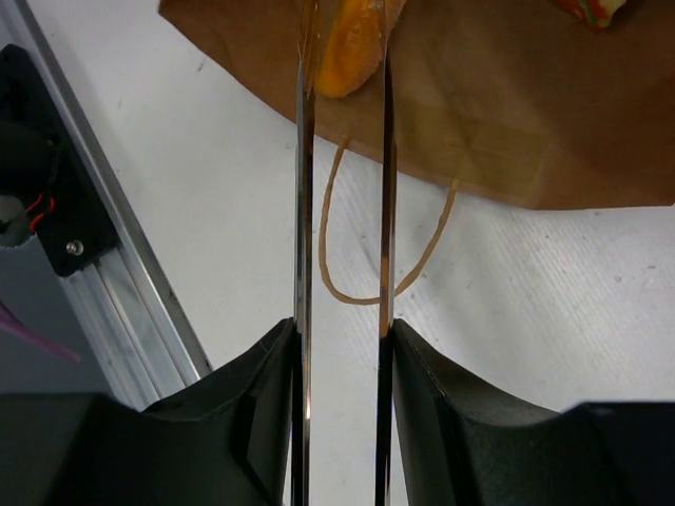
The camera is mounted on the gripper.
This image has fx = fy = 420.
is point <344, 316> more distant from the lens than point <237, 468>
yep
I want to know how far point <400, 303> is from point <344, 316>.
approximately 4.2 centimeters
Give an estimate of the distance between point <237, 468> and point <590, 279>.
approximately 25.5 centimeters
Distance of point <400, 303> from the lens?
approximately 28.9 centimeters
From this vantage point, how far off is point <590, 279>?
approximately 25.4 centimeters
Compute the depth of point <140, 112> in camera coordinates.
approximately 33.8 centimeters
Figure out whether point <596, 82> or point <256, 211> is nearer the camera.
point <596, 82>
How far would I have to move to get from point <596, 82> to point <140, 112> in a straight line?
approximately 32.7 centimeters
